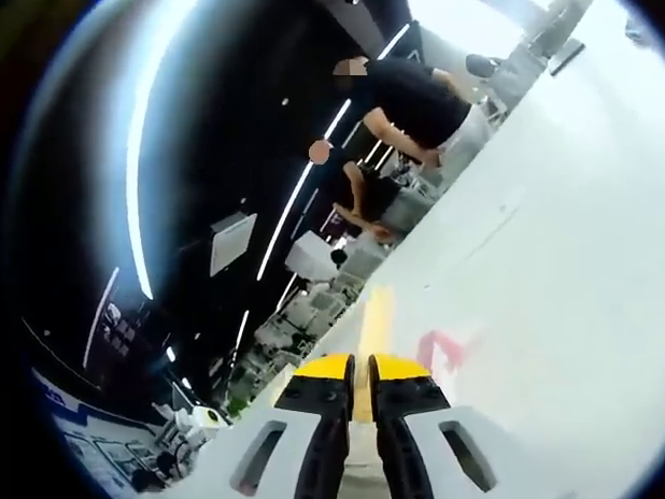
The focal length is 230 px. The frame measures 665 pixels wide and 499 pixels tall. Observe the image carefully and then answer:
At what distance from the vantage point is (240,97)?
1.908 m

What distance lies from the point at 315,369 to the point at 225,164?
294.3 cm

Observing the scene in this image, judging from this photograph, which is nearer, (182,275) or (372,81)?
(372,81)

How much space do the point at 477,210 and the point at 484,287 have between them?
0.246m

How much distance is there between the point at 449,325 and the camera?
26.1cm

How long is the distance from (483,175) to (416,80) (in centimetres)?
68.4

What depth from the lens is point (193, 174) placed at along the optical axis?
2.128 meters

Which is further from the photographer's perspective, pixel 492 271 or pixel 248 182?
pixel 248 182

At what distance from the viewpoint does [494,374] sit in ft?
0.449

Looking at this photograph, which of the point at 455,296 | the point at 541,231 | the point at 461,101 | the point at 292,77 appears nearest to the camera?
the point at 541,231

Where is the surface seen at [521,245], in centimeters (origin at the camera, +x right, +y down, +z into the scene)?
(22.7, -0.6, 20.7)

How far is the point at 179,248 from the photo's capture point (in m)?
2.598

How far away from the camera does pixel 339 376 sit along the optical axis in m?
0.086

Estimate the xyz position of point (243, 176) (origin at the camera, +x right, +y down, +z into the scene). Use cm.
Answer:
(-126.2, -100.6, 291.2)

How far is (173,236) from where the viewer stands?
94.14 inches

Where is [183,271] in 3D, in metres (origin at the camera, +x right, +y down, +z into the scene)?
(-2.269, 0.316, 2.901)

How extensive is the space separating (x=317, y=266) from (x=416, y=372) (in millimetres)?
5534

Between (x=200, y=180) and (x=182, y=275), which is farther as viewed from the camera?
(x=182, y=275)

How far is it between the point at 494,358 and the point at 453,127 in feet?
3.373

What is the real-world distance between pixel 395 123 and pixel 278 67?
6.597 ft

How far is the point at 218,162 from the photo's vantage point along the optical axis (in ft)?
7.750

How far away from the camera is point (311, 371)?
91 millimetres

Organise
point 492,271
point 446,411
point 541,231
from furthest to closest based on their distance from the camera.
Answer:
point 492,271, point 541,231, point 446,411
